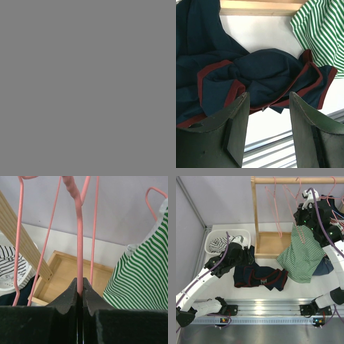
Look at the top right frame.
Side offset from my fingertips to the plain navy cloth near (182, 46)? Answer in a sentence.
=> That's 6.9 inches to the left.
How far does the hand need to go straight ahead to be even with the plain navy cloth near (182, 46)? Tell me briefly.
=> Approx. 6.4 inches.
